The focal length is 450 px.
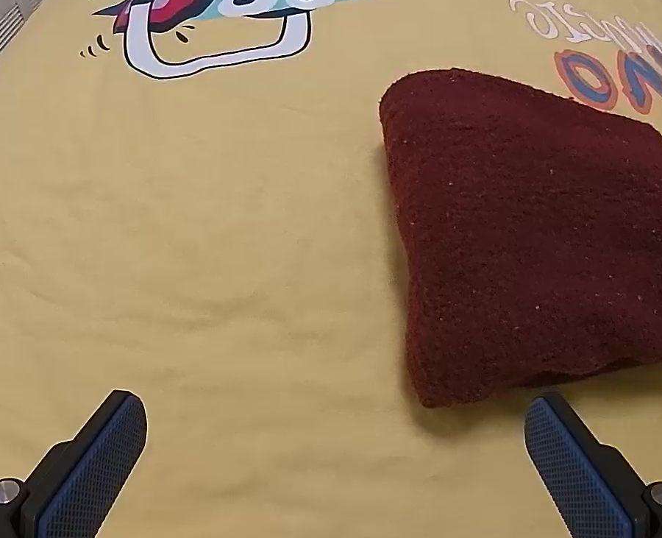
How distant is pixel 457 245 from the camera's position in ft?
0.84

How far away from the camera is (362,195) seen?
360 mm

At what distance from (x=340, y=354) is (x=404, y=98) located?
188 mm

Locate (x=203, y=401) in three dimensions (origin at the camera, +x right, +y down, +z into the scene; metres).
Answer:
(-0.084, 0.087, 0.282)

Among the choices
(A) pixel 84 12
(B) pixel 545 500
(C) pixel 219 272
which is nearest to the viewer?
(B) pixel 545 500

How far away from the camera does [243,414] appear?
0.28m

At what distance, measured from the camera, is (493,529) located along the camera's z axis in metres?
0.23

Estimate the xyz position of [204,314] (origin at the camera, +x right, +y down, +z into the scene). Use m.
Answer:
(-0.091, 0.033, 0.315)

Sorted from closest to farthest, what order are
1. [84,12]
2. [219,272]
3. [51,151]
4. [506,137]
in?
1. [506,137]
2. [219,272]
3. [51,151]
4. [84,12]

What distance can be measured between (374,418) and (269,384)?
0.07 meters

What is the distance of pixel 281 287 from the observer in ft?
1.06

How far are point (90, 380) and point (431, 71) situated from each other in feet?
1.13

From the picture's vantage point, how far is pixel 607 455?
0.08m

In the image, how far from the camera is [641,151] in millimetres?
280

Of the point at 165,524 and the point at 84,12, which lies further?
the point at 84,12

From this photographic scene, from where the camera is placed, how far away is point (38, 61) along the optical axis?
1.861 ft

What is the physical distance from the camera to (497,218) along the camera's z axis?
25.6cm

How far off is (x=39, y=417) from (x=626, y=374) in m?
0.43

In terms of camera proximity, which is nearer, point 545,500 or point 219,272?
point 545,500

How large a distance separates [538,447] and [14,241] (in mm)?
460

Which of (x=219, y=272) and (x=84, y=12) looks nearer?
(x=219, y=272)

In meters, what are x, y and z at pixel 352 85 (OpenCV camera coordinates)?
(0.022, -0.185, 0.433)

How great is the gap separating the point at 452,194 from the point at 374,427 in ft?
0.49
